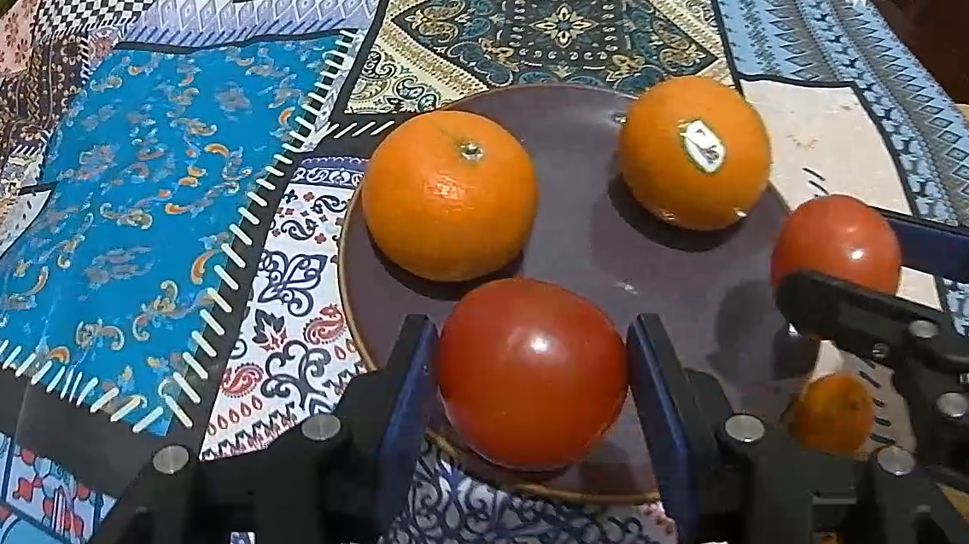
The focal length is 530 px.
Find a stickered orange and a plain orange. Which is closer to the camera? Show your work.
Stickered orange: at (696, 153), depth ≈ 19.3 cm
Plain orange: at (450, 199), depth ≈ 17.0 cm
Depths: 17.0 < 19.3
Closer: plain orange
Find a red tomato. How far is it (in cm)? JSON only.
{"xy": [531, 384], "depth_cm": 10.4}
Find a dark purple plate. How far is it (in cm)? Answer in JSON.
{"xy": [586, 234], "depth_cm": 22.2}
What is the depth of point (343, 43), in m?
0.30
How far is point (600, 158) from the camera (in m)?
0.25
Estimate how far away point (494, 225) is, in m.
0.18
